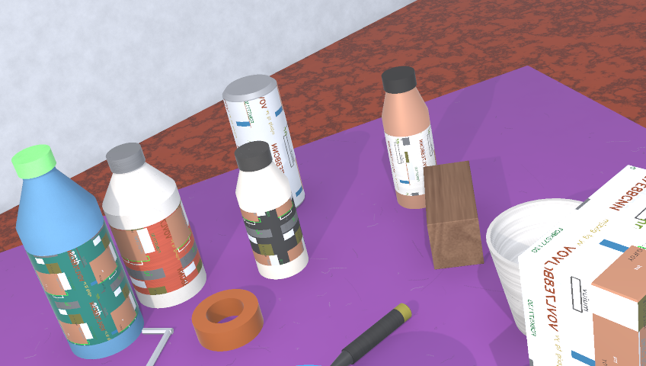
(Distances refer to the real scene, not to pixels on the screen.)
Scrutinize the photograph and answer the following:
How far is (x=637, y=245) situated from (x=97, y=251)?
417 millimetres

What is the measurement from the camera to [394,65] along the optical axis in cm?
328.7

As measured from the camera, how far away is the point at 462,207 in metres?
0.703

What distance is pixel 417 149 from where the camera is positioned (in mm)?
768

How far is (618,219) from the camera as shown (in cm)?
44.3

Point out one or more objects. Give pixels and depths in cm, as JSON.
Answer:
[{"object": "block", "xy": [452, 216], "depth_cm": 69.4}]

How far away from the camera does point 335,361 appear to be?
0.625 m

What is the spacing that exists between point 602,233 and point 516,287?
160 mm

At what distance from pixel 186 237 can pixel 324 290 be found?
0.423ft

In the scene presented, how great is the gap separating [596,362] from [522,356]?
180 mm

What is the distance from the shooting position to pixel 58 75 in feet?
9.433

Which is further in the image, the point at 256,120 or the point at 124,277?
the point at 256,120

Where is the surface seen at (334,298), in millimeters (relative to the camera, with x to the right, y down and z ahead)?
(9, 97, 708)

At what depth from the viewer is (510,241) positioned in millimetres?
635

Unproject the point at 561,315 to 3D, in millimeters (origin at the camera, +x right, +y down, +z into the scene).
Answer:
(122, 68, 431)

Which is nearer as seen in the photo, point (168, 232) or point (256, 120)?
point (168, 232)

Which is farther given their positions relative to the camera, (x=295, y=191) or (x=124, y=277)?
(x=295, y=191)

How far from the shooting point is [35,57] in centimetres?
280.8
